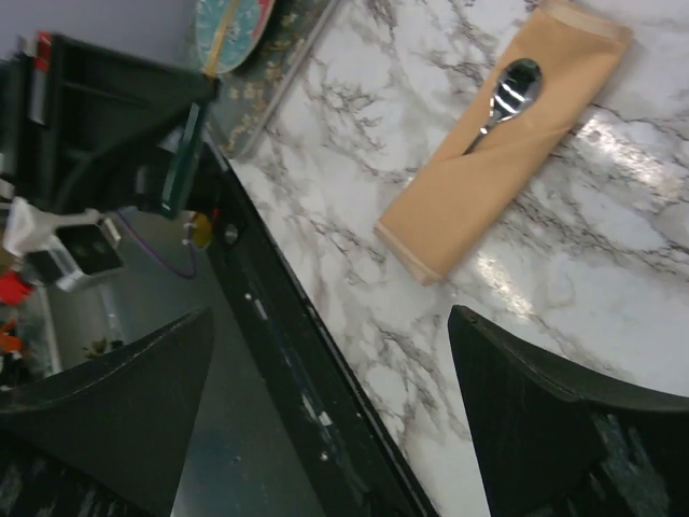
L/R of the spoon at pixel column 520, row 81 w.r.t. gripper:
right
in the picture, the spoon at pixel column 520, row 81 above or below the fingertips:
above
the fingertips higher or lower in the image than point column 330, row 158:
lower
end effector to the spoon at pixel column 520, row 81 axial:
24.2 cm
